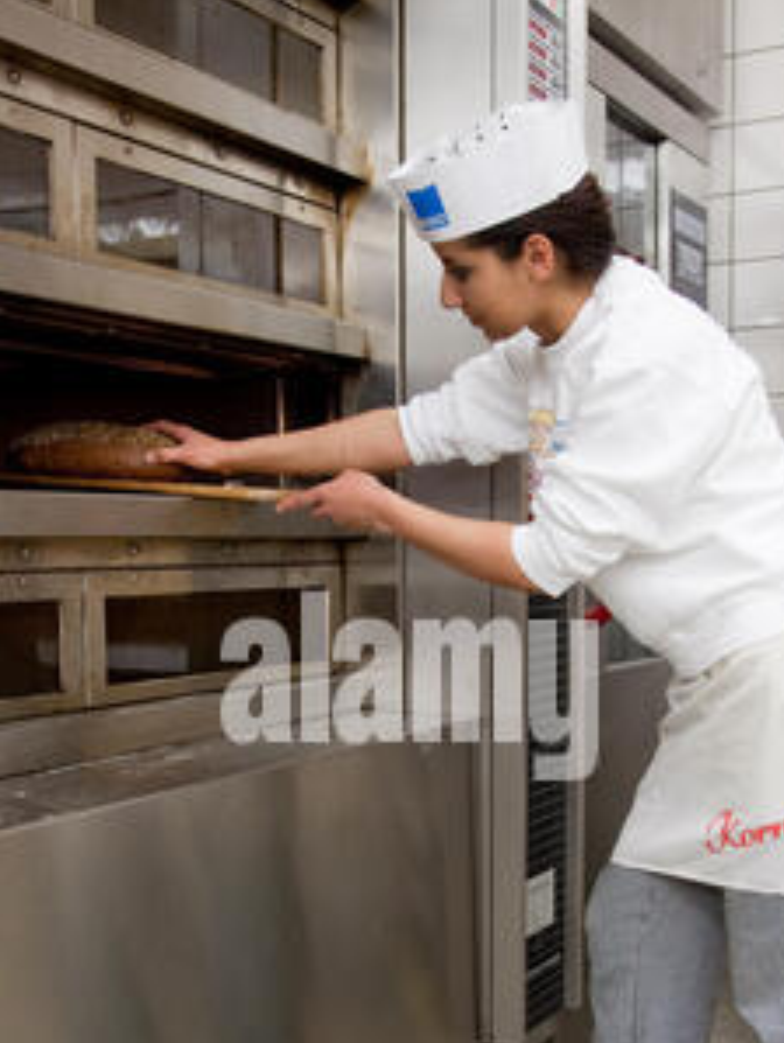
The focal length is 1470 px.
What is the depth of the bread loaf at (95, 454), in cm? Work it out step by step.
Opposite edges: (13, 444), (170, 447)
Actual size ≈ 18.9 cm
Size in pixels = √((170 - 13)² + (447 - 444)²) = 157 px
Distance from the camera = focal length × actual size / size in pixels = 1470 × 18.9 / 157 = 177.0 cm
